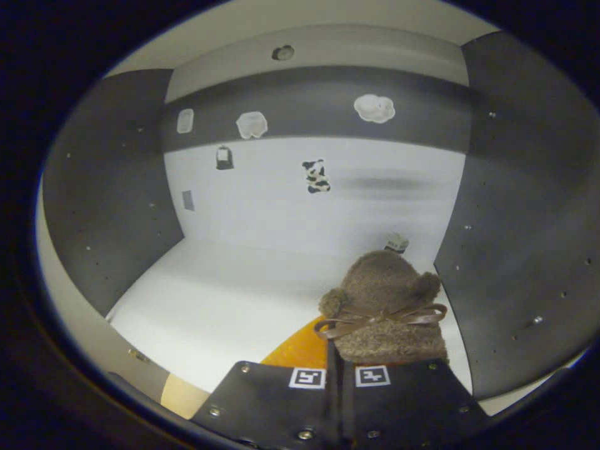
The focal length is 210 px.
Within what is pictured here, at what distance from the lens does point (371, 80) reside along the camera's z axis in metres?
0.17

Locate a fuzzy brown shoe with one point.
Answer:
(383, 300)

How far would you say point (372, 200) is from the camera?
0.26 metres

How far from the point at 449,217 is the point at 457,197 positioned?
39 millimetres

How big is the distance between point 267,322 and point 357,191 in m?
0.22

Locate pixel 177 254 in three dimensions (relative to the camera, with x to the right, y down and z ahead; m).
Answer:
(-0.255, 0.063, 0.350)

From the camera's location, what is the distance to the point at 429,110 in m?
0.17

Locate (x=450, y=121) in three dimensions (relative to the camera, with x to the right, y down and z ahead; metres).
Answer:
(0.177, -0.152, 0.164)

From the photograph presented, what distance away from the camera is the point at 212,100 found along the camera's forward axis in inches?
9.13

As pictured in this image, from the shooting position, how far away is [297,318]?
0.719ft

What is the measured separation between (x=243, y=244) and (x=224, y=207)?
8.7 cm

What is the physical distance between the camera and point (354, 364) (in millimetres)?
69

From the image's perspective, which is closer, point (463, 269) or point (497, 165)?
point (497, 165)

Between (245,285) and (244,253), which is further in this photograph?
(244,253)

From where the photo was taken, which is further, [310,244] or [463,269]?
[310,244]

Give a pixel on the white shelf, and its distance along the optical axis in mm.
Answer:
(217, 300), 248 mm

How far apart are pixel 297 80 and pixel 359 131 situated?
0.382 ft

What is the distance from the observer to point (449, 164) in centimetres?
19.4

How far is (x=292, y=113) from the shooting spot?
22.2cm
